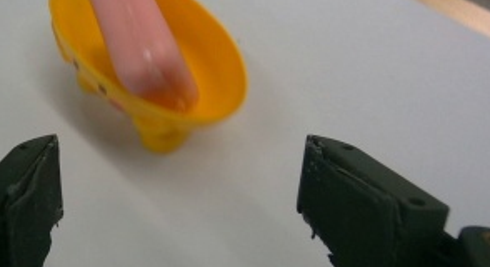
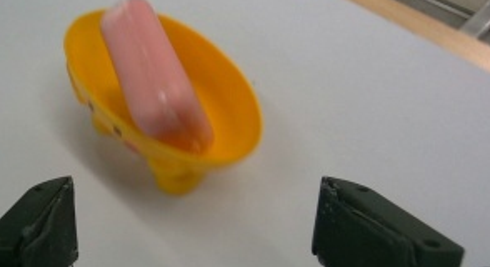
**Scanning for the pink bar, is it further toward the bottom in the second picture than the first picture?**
Yes.

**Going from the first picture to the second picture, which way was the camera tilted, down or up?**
Up.

